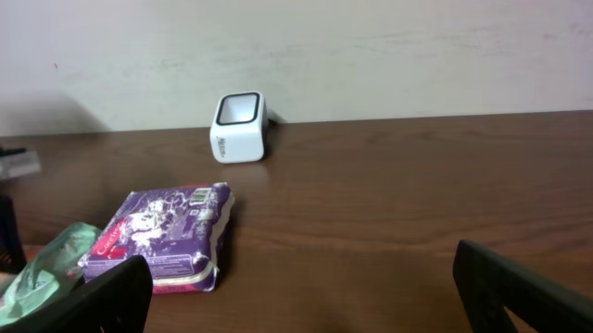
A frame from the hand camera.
Q: how much further forward from the jaw tips to the purple pack
a: 39 cm
b: 18 cm
A: b
Q: How far must I translate sideways so my jaws align with the white barcode scanner?
a: 9 cm to the right
b: 9 cm to the left
A: b
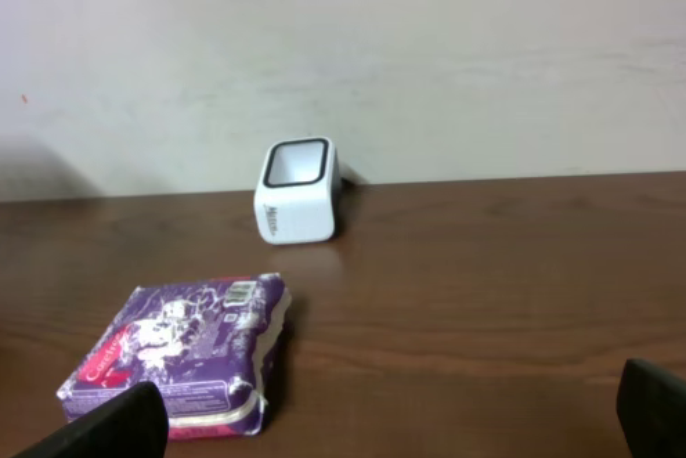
Q: how much further forward from the jaw tips to the purple pack
a: 18 cm
b: 36 cm
c: 9 cm
A: a
Q: How far must I translate sideways so my jaws align with the white barcode scanner?
a: 9 cm to the left
b: 9 cm to the right
A: a
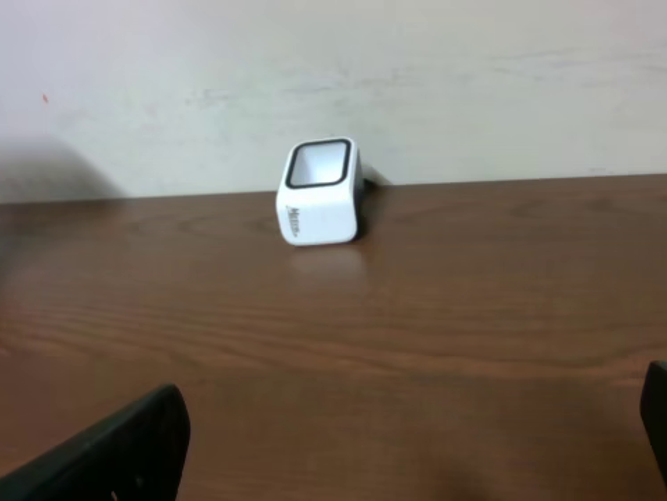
Q: how much further forward from the jaw tips to the white barcode scanner
a: 363 cm
b: 40 cm
c: 84 cm
d: 175 cm
A: b
Q: How far must I translate sideways so my jaws align with the white barcode scanner?
a: 9 cm to the right
b: 9 cm to the left
A: b
